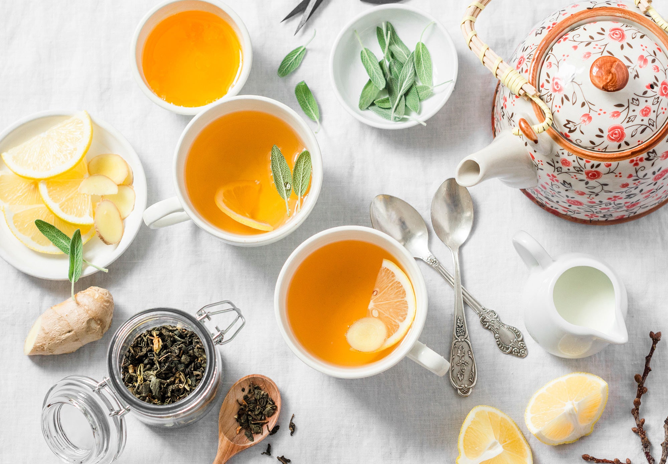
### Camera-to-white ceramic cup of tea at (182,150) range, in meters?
0.414

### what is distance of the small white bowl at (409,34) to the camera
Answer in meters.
0.471

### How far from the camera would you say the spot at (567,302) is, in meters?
0.440

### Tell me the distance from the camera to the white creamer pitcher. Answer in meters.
0.440

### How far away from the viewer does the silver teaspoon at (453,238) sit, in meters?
0.459

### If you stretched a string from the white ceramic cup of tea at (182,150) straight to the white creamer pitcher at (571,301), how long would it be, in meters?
0.253

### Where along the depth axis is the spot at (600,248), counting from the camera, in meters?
0.464

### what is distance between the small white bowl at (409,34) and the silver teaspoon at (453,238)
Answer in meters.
0.138

